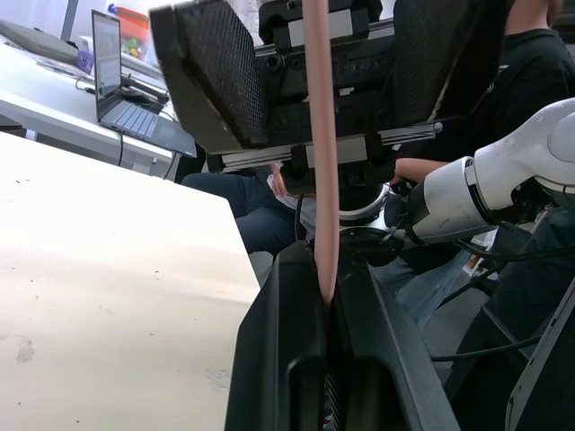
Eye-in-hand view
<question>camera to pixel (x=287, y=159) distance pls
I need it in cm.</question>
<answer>13.3</answer>
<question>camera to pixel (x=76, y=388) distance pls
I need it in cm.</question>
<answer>23.0</answer>
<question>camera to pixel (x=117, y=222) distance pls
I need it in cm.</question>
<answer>44.0</answer>
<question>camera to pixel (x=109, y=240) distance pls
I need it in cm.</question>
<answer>39.9</answer>
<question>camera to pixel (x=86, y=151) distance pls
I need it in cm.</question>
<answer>76.3</answer>
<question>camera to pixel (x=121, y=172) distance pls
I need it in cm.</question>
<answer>58.6</answer>
